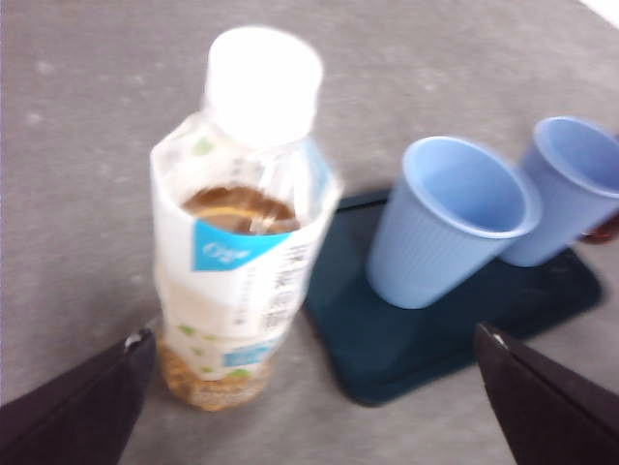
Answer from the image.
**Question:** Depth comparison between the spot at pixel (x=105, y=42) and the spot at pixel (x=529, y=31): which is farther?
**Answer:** spot at pixel (x=529, y=31)

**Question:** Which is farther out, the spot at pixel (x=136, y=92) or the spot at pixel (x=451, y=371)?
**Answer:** spot at pixel (x=136, y=92)

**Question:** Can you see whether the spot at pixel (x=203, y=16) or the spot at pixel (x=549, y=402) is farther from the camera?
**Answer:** spot at pixel (x=203, y=16)

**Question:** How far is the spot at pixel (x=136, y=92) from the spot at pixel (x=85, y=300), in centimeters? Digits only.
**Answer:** 22.1

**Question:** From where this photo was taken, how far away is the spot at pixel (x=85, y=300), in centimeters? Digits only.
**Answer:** 28.3

